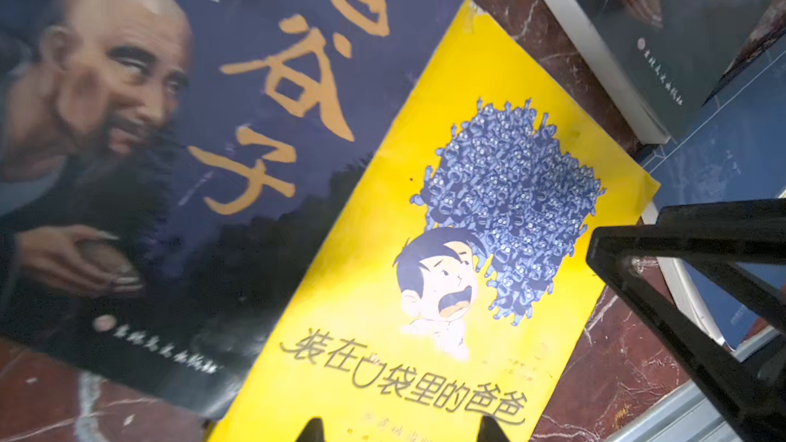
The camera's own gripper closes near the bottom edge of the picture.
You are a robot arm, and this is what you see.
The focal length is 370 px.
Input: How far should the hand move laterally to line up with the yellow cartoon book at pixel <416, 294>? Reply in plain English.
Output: Looks like 0.7 centimetres to the right.
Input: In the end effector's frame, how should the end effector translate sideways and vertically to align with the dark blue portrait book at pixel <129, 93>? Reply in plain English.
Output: You'd move 9.1 centimetres to the left and 6.8 centimetres up.
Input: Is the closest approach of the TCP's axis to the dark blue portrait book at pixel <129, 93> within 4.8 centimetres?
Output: No
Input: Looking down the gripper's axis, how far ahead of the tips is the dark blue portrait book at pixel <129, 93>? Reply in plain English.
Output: About 6.7 centimetres.
